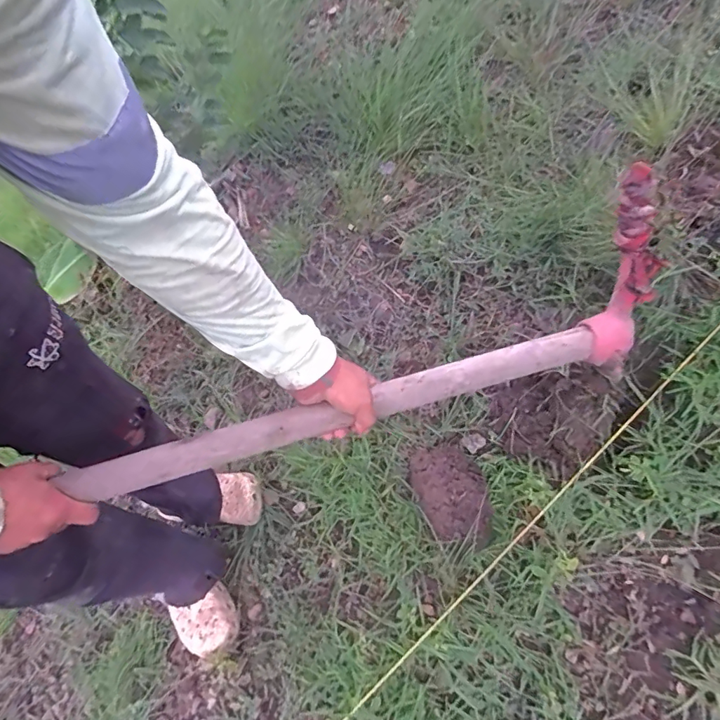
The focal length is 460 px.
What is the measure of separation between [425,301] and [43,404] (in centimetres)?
71.9

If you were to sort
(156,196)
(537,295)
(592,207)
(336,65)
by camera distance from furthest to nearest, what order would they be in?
(336,65), (537,295), (592,207), (156,196)

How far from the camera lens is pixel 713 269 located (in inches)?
26.79

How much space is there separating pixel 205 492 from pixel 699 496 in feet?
2.785

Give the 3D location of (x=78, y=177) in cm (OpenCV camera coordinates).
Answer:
(-16.8, -10.9, 27.5)

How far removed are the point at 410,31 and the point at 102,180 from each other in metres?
1.308

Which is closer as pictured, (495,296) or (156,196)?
(156,196)

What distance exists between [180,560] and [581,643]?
2.173 feet

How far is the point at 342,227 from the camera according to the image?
3.853 feet

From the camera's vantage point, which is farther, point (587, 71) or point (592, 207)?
point (587, 71)

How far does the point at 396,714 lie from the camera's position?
68.4 centimetres

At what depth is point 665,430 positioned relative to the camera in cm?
68.7

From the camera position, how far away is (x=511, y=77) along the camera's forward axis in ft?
3.379

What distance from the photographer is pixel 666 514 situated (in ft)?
2.113

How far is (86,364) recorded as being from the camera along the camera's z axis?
1.927ft

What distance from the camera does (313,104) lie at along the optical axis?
1.293 meters

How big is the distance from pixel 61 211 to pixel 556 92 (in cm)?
105.1

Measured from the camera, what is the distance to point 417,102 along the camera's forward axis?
1032mm

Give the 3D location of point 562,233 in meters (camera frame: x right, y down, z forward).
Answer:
(0.341, -0.213, 0.777)

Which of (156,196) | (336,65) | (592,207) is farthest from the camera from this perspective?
(336,65)

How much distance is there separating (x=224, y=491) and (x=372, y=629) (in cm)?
44.6

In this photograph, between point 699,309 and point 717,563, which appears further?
point 699,309

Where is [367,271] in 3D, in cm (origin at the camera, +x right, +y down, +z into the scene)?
(1.7, -20.9, 109.3)
